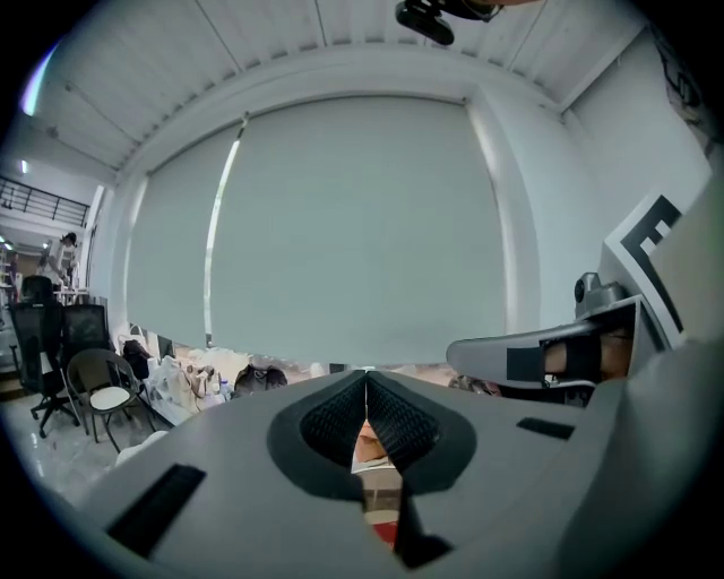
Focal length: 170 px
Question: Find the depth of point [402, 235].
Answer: approximately 79.1 centimetres

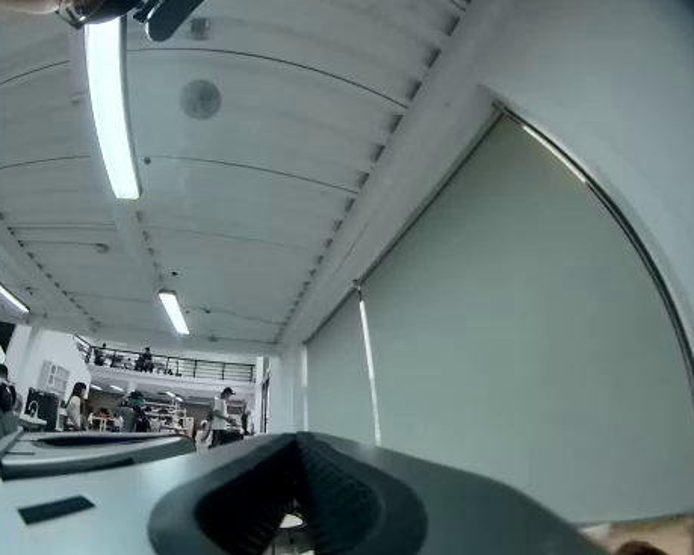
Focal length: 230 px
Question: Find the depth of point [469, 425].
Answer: approximately 93.5 centimetres

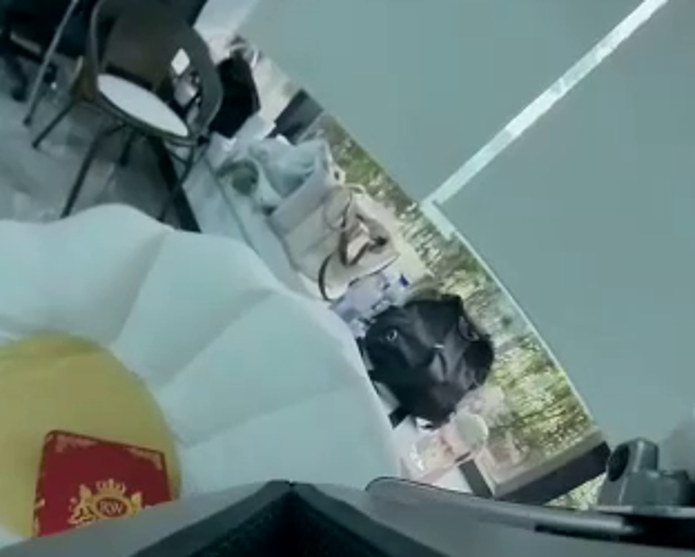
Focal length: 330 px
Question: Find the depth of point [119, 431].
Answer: approximately 41.8 centimetres

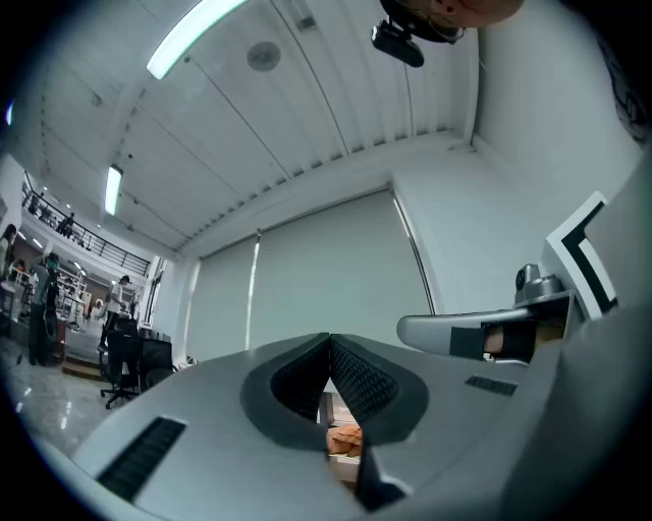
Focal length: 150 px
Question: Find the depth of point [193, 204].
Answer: approximately 172.5 centimetres

